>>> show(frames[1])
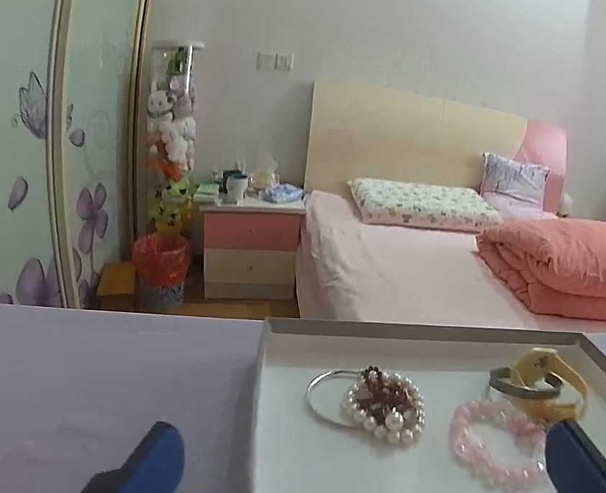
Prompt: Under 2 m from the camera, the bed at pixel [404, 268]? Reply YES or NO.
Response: YES

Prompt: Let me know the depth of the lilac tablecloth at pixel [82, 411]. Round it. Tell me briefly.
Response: It's roughly 0.3 m from the lens.

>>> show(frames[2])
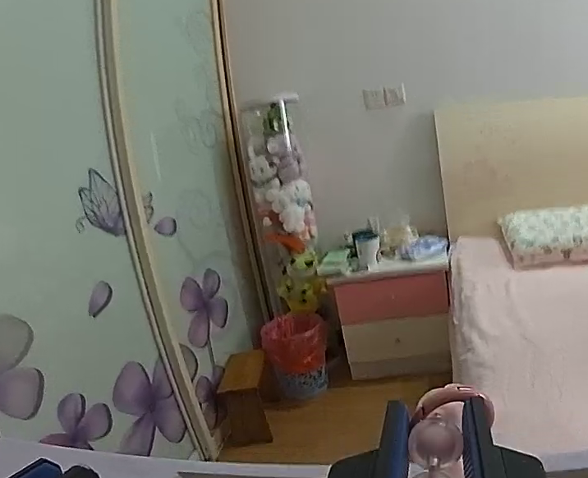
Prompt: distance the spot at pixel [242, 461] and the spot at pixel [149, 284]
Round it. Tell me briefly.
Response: I get 0.7 m.

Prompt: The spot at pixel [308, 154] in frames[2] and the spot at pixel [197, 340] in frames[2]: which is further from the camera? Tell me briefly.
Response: The spot at pixel [308, 154] in frames[2] is more distant.

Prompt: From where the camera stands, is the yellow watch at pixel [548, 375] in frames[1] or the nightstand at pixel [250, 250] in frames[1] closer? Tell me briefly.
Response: Pretty sure it's the yellow watch.

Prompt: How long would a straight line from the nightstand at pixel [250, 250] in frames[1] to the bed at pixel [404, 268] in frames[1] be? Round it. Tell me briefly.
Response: 0.8 m or so.

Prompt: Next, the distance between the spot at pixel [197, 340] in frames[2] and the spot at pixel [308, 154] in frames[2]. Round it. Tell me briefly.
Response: Straight line: 0.9 m.

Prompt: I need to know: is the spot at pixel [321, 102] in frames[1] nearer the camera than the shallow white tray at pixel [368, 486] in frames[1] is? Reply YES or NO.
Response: NO

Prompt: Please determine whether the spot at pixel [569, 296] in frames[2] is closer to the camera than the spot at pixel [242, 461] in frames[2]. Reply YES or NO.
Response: YES

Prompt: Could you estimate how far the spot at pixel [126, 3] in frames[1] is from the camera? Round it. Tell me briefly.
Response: Roughly 1.6 m.

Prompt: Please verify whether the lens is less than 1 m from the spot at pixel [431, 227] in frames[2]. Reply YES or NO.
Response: NO

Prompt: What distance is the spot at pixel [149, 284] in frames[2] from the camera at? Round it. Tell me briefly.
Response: Roughly 1.5 m.

